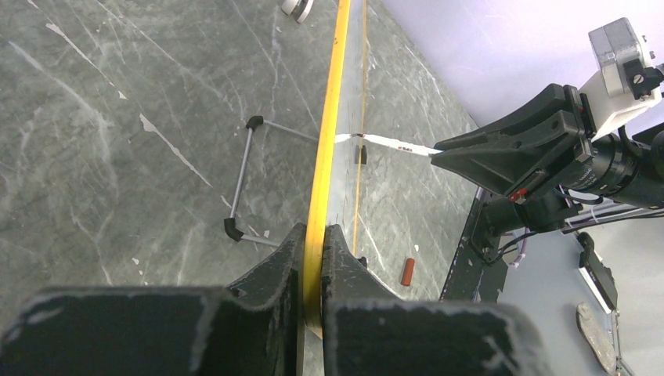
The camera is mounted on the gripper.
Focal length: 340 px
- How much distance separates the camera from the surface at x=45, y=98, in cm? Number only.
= 29
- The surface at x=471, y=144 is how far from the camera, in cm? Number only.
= 33
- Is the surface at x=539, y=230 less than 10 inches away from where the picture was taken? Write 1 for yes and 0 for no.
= 0
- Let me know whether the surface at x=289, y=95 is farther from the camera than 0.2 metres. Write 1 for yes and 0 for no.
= 1
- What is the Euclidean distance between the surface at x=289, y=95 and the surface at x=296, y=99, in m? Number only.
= 0.01
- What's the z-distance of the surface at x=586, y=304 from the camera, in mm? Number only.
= 781
